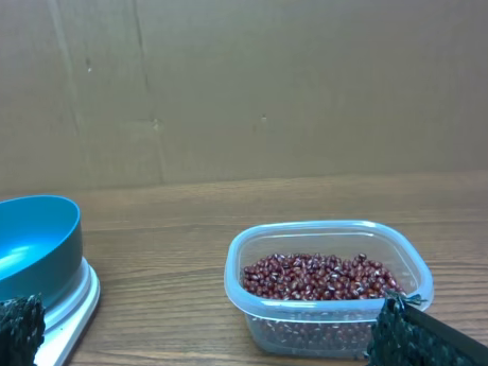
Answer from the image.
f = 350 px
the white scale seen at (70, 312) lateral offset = Left 13.8cm.
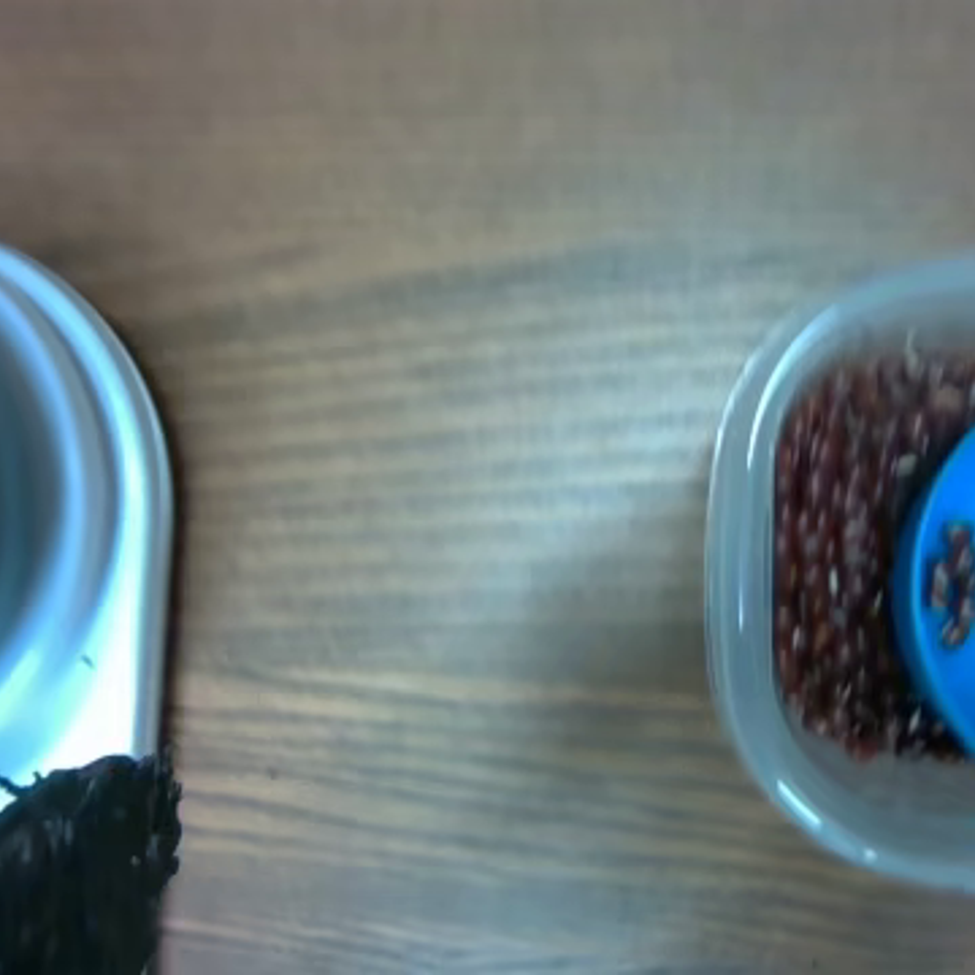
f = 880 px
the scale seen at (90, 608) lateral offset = Left 13.1cm.
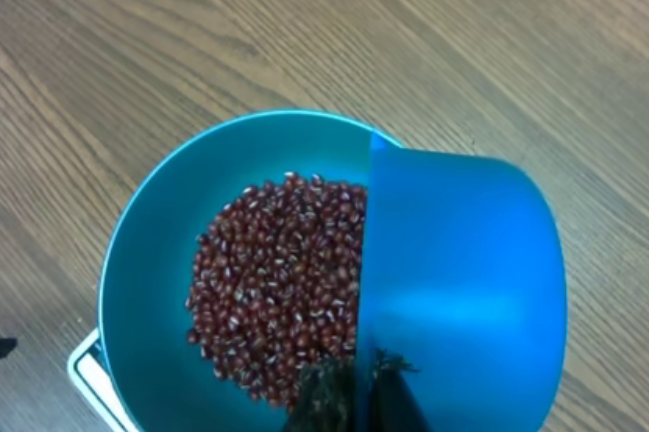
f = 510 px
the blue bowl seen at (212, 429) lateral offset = Left 7.5cm.
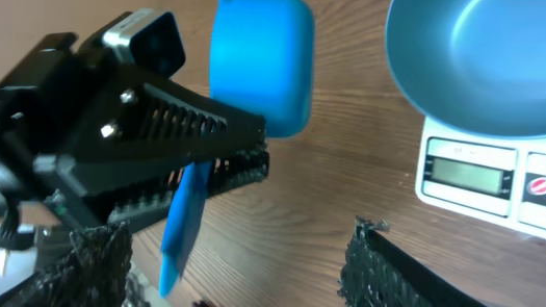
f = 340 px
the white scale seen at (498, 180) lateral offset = Right 20.5cm.
